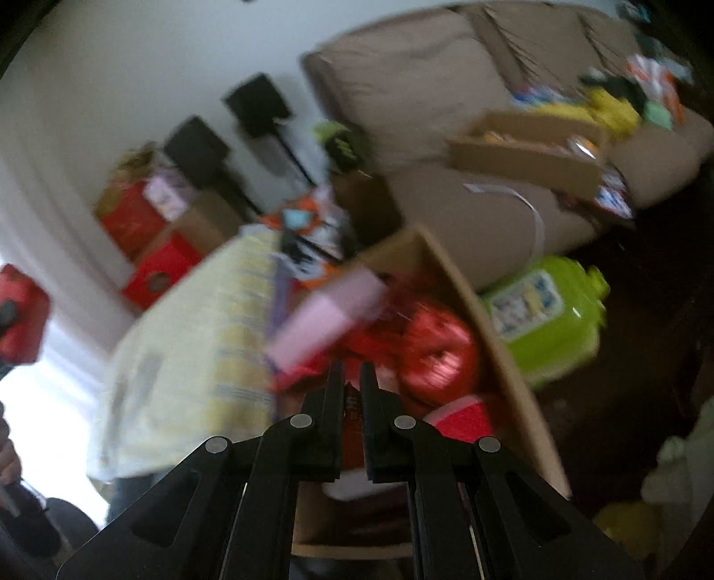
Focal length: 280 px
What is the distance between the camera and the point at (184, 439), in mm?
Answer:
205 mm
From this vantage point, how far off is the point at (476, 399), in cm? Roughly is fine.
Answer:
25 cm
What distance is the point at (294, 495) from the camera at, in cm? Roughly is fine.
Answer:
5 cm
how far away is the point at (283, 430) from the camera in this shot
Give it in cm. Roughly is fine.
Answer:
7 cm
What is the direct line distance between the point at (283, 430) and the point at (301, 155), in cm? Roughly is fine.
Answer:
120 cm
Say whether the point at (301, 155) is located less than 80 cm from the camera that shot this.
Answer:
Nope
